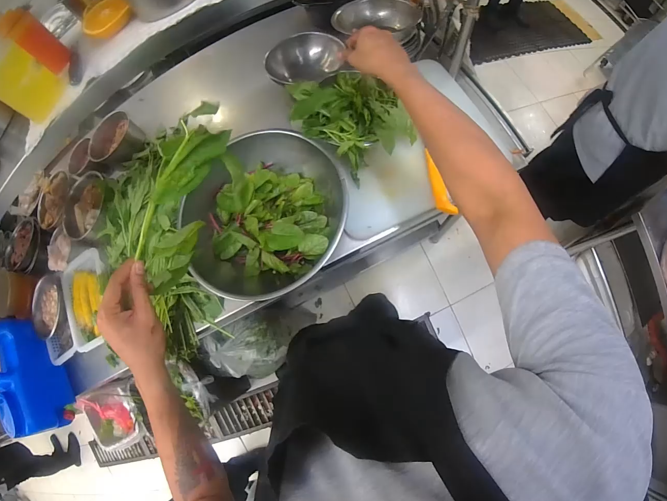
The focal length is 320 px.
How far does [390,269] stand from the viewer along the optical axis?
1.49m

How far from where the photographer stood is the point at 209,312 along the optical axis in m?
0.61

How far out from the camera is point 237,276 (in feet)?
2.08

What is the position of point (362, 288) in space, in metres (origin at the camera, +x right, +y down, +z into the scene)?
(0.135, 0.181, 1.488)

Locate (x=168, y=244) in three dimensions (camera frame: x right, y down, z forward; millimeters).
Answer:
(-203, -10, 350)

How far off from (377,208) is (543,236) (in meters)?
0.35

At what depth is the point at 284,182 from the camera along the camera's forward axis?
1.988 ft

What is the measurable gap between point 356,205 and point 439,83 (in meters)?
0.41

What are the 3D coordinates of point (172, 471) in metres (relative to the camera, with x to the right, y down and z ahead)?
(-0.219, 0.289, 0.304)

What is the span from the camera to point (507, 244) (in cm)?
27.2

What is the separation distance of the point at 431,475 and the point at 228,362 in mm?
934

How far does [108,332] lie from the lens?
274 millimetres

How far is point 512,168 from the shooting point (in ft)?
0.97

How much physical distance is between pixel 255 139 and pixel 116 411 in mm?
1247

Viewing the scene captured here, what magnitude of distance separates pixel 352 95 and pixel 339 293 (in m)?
1.04

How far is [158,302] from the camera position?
22.18 inches

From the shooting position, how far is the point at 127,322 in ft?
0.92
